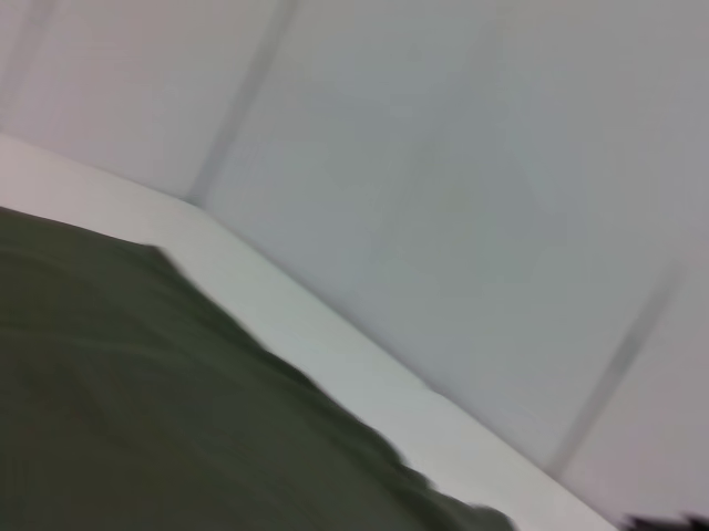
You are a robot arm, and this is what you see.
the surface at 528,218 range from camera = 961 millimetres.
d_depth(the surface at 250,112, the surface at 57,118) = 232 millimetres.
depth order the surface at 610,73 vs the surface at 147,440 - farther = The surface at 610,73.
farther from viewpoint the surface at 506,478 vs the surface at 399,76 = The surface at 399,76.
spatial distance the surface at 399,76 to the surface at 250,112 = 276 millimetres.
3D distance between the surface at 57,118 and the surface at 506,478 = 781 millimetres.
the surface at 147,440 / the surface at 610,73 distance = 808 millimetres.
